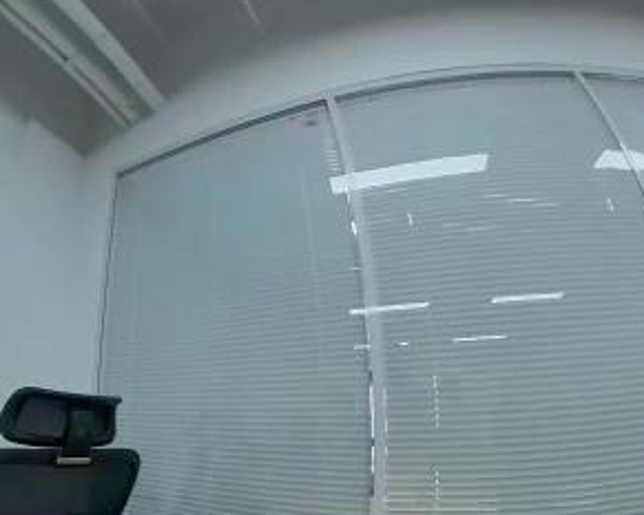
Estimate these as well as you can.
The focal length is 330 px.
depth check: point (361, 330) vs the black office chair at pixel (40, 487), which is farther
Return JSON.
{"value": "point (361, 330)"}
Let me know the depth of point (386, 485). (in cm) Return JSON.
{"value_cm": 85.0}
What distance is point (160, 109) from the camera at? (in cm) Return JSON.
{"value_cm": 178.6}
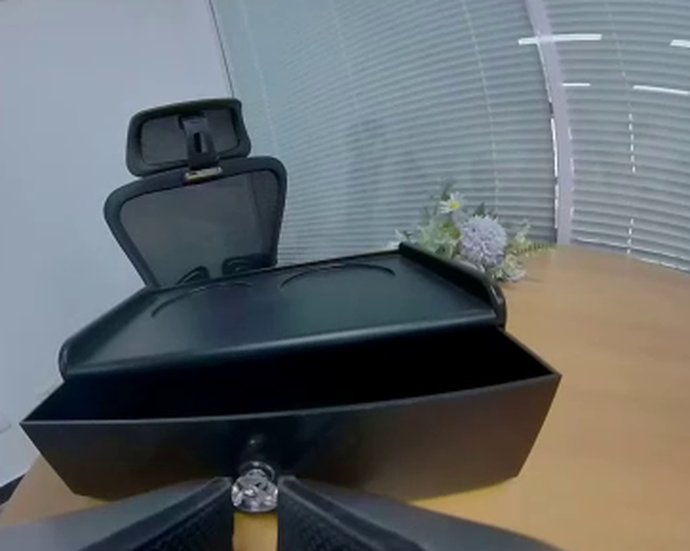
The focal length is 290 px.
depth check: point (324, 310) vs point (27, 154), which is farther
Return JSON.
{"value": "point (27, 154)"}
Let me know the depth of point (145, 105). (in cm) Return JSON.
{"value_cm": 101.3}
What distance is point (223, 219) from the camera at? (in cm) Return JSON.
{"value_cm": 76.4}
